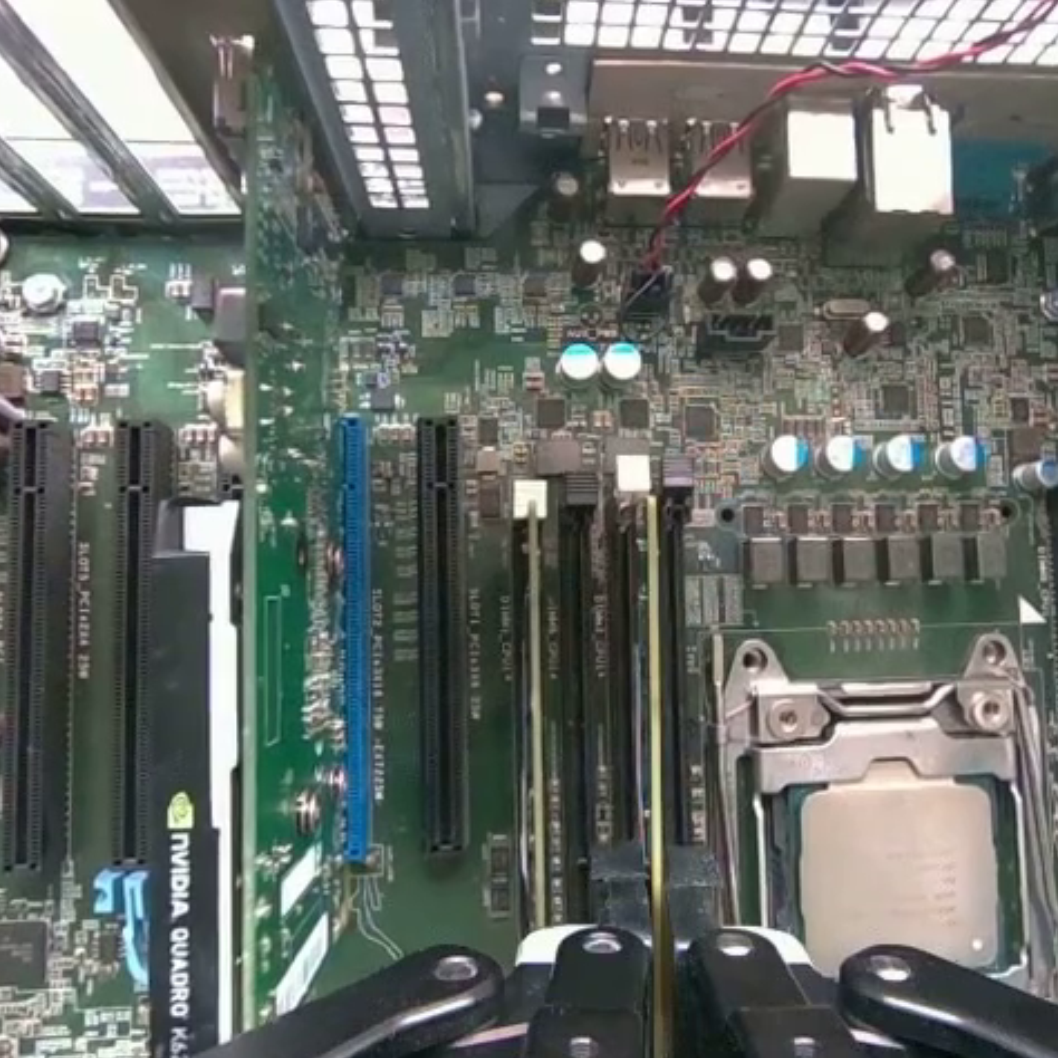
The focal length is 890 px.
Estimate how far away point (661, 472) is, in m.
0.183
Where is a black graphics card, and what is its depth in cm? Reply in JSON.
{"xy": [184, 889], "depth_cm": 11.6}
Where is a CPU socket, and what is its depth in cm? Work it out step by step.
Pixel: (898, 858)
Opposite edges: (724, 826), (1047, 815)
Size in pixels = √((1047 - 724)² + (826 - 815)²) = 323 px
Physical size ≈ 7.4 cm
Distance from the camera = focal length · physical size / size in pixels = 890 · 7.4 / 323 = 20.4 cm
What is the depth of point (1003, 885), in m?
0.193
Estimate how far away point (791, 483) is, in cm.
19.9
